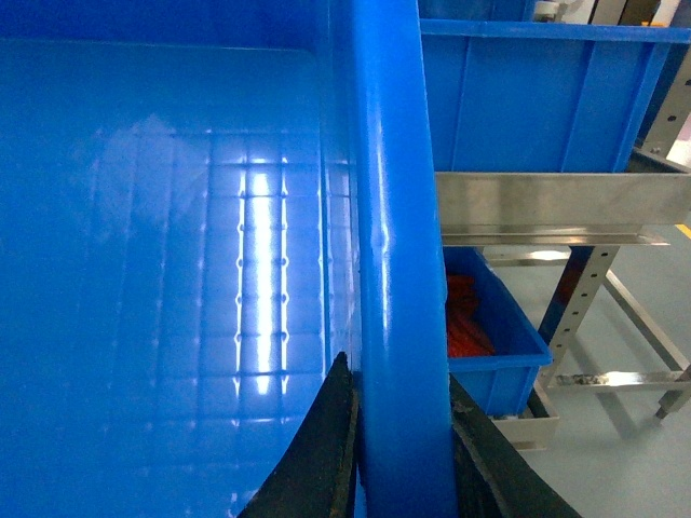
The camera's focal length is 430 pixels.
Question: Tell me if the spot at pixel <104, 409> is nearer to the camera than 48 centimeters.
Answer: yes

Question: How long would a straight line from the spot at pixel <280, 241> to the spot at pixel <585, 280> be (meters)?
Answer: approx. 0.732 meters

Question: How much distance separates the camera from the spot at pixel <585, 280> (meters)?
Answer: approx. 0.806 meters

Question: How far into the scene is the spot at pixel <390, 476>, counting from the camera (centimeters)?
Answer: approx. 7.1 centimeters

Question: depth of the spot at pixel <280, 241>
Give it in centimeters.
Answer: approx. 25.1 centimeters

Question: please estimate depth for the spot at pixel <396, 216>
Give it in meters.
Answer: approx. 0.087 meters

